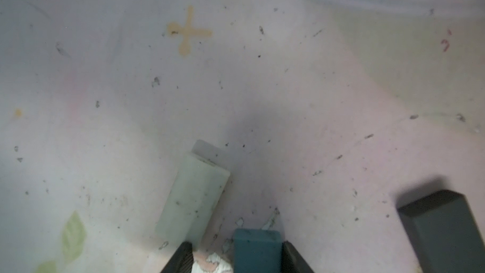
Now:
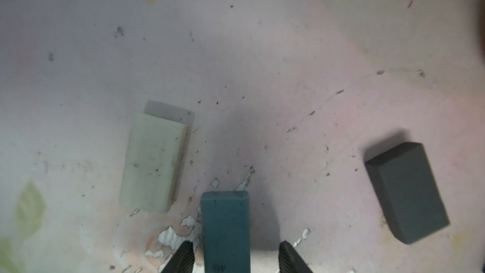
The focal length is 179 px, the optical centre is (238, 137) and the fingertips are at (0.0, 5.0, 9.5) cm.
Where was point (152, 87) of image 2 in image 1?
[183, 130]
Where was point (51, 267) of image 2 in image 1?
out of view
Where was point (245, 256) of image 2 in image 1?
out of view
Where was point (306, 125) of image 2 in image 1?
[333, 168]
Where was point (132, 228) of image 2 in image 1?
[160, 260]
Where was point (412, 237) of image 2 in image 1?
out of view
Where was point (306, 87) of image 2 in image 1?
[332, 131]
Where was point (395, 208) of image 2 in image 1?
[434, 261]
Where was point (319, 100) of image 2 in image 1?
[347, 144]
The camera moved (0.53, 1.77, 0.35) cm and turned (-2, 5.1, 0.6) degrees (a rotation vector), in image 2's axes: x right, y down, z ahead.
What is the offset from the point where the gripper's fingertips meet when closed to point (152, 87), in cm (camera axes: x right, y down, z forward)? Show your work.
Same point in image 1: (183, 130)
Lens distortion: small
Without the rotation = (183, 130) rotated by (2, -5.1, -0.6) degrees = (165, 124)
Shift in y = 124 - 87 = 37 px
Pixels from centre = 124 - 137 = -13 px
Depth = (focal length * move down - pixels from centre * move ahead) / shift = (179 * 1.77 - (-13) * 0.35) / 37 = (316.83 - (-4.55)) / 37 = 321.38 / 37 = 8.7 cm
Right of the camera = (x - centre x) * depth / focal length = (152 - 238) * 8.7 / 179 = -4.2 cm
Down from the camera = (y - centre y) * depth / focal length = (87 - 137) * 8.7 / 179 = -2.4 cm
Offset = (right, down, depth) - fingertips = (-4.2, -2.4, 8.7) - (0.0, 5.0, 9.5) = (-4.2, -7.4, -0.8) cm
Is that point where the fingertips would close? no
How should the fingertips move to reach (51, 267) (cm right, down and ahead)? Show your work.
Same point in image 1: out of view, so can't triangulate
Estimated depth ~ 10.4 cm
Right of the camera ~ -10.9 cm
Down from the camera ~ 7.1 cm
Offset = (right, down, depth) - fingertips = (-10.9, 7.1, 10.4) - (0.0, 5.0, 9.5) = (-10.9, 2.1, 0.9) cm
Is that point where the fingertips would close? no
